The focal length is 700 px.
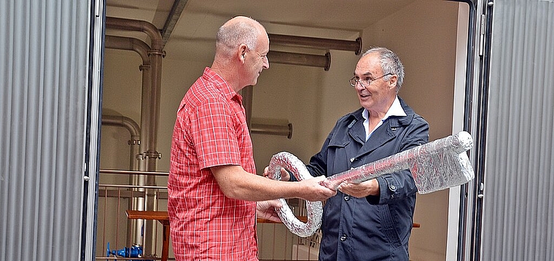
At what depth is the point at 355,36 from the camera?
728 centimetres

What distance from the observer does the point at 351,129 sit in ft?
8.37

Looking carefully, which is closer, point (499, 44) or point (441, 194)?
point (499, 44)

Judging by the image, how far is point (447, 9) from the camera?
5.18 m

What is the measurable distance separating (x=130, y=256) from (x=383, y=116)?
12.1ft

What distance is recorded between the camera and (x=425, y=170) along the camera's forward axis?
194 centimetres

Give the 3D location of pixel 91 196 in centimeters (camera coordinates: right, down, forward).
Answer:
(-68, 24, 255)

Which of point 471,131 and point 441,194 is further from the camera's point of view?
point 441,194

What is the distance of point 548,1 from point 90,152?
205 centimetres

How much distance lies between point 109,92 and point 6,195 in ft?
20.9

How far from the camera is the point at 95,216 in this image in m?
2.56

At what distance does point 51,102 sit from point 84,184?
1.05 feet

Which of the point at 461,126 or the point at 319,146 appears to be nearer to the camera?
the point at 461,126

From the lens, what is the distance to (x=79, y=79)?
2.52 meters

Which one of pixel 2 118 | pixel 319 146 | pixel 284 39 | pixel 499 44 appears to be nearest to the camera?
pixel 2 118

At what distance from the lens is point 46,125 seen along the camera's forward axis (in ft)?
8.20

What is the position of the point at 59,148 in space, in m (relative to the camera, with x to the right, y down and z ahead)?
(-0.78, 0.06, 2.51)

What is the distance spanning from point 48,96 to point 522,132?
197cm

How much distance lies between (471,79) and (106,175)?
630cm

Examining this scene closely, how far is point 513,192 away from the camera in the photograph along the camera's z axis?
3025 mm

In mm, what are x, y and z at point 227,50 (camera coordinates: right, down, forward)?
(-146, -237, 2066)

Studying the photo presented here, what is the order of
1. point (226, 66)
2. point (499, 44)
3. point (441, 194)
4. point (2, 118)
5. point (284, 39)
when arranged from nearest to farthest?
point (226, 66), point (2, 118), point (499, 44), point (441, 194), point (284, 39)

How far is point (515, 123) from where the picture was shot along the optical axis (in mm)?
3018
